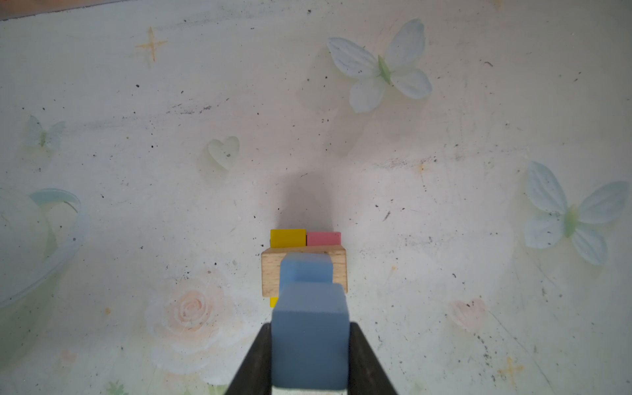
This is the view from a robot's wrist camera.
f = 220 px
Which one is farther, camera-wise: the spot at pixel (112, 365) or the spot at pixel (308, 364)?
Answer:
the spot at pixel (112, 365)
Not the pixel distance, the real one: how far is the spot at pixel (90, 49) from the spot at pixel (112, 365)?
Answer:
31.5 cm
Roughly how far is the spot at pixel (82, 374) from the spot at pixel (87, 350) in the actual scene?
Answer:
2.3 cm
